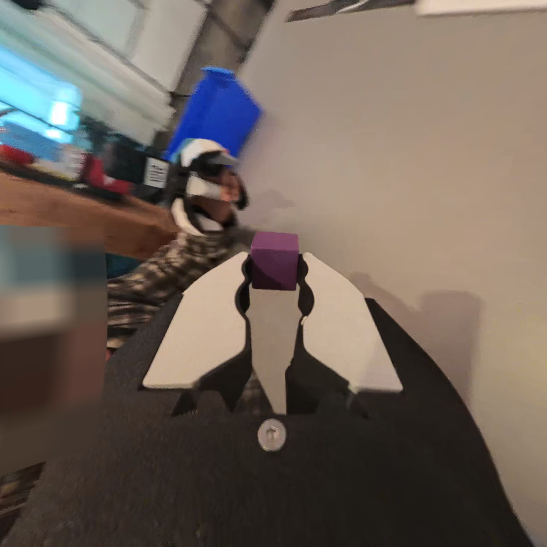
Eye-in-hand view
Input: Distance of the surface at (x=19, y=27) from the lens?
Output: 114.2 in
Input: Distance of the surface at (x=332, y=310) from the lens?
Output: 3.4 in
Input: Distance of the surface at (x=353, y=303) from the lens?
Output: 3.6 in
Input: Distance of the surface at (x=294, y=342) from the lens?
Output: 14.4 in
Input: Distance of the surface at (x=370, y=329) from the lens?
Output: 3.1 in
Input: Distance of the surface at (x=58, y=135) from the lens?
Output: 142.8 in
